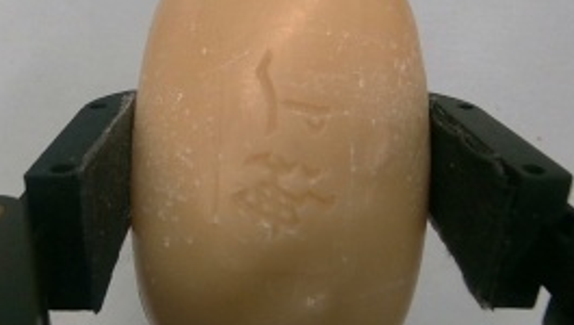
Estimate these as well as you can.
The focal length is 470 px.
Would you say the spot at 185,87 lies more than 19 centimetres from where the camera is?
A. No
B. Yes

A

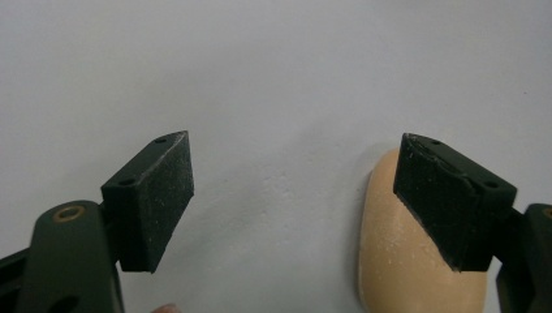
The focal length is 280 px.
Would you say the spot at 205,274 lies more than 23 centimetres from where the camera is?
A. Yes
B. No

B

